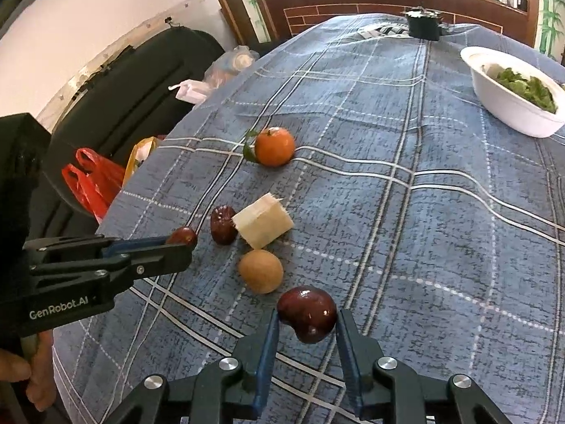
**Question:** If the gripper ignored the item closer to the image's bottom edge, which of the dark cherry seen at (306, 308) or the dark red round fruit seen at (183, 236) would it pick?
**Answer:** the dark red round fruit

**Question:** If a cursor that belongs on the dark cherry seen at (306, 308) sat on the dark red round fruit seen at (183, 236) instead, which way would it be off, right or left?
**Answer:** left

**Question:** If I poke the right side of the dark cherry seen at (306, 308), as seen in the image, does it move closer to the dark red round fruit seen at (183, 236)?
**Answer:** yes

